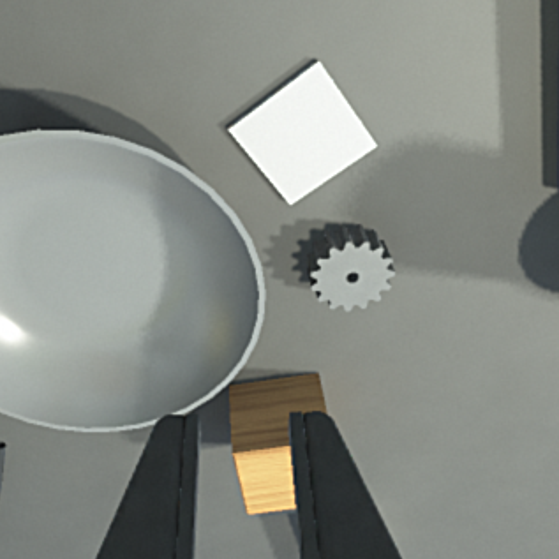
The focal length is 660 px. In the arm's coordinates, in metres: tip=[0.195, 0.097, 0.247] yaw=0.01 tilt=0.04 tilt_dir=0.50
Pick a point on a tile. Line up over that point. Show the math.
Tile: pixel (302, 133)
Where the gripper would land: (218, 42)
Gap right in the picture ≈ 0.037 m
Gap up in the picture ≈ -0.039 m
Picture right, in the arm's axes = (cos(yaw), sin(yaw)) = (cos(0.01), sin(0.01)) = (1.000, 0.010)
Picture up, in the arm's axes = (-sin(yaw), cos(yaw)) = (-0.010, 1.000)
Move = gap right * picture right + gap up * picture up = 0.037 * (1.000, 0.010) + (-0.039) * (-0.010, 1.000) = (0.037, -0.039) m
Goal = tip + move = (0.195, 0.097) + (0.037, -0.039) = (0.232, 0.058) m
Distance to move = sqrt(0.037^2 + (-0.039)^2) = 0.054 m
Already lined up (within 0.02 m)? 0.054 >= 0.02, so no
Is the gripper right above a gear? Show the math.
Gear: pixel (350, 267)
Where the gripper would land: (218, 42)
Gap right in the picture ≈ 0.061 m
Gap up in the picture ≈ -0.106 m
Picture right, in the arm's axes = (cos(yaw), sin(yaw)) = (cos(0.01), sin(0.01)) = (1.000, 0.010)
Picture up, in the arm's axes = (-sin(yaw), cos(yaw)) = (-0.010, 1.000)
Move = gap right * picture right + gap up * picture up = 0.061 * (1.000, 0.010) + (-0.106) * (-0.010, 1.000) = (0.062, -0.105) m
Goal = tip + move = (0.195, 0.097) + (0.062, -0.105) = (0.257, -0.008) m
Distance to move = sqrt(0.062^2 + (-0.105)^2) = 0.122 m
Lined up (within 0.02 m)? 0.122 >= 0.02, so no
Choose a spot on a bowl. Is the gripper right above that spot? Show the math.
Bowl: pixel (74, 281)
Where the gripper would land: (218, 42)
Gap right in the picture ≈ -0.080 m
Gap up in the picture ≈ -0.116 m
Picture right, in the arm's axes = (cos(yaw), sin(yaw)) = (cos(0.01), sin(0.01)) = (1.000, 0.010)
Picture up, in the arm's axes = (-sin(yaw), cos(yaw)) = (-0.010, 1.000)
Move = gap right * picture right + gap up * picture up = -0.080 * (1.000, 0.010) + (-0.116) * (-0.010, 1.000) = (-0.079, -0.117) m
Goal = tip + move = (0.195, 0.097) + (-0.079, -0.117) = (0.116, -0.020) m
Distance to move = sqrt((-0.079)^2 + (-0.117)^2) = 0.141 m
Lined up (within 0.02 m)? 0.141 >= 0.02, so no
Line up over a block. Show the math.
Block: pixel (268, 438)
Where the gripper would land: (218, 42)
Gap right in the picture ≈ 0.019 m
Gap up in the picture ≈ -0.196 m
Picture right, in the arm's axes = (cos(yaw), sin(yaw)) = (cos(0.01), sin(0.01)) = (1.000, 0.010)
Picture up, in the arm's axes = (-sin(yaw), cos(yaw)) = (-0.010, 1.000)
Move = gap right * picture right + gap up * picture up = 0.019 * (1.000, 0.010) + (-0.196) * (-0.010, 1.000) = (0.021, -0.196) m
Goal = tip + move = (0.195, 0.097) + (0.021, -0.196) = (0.216, -0.099) m
Distance to move = sqrt(0.021^2 + (-0.196)^2) = 0.197 m
Already lined up (within 0.02 m)? 0.197 >= 0.02, so no
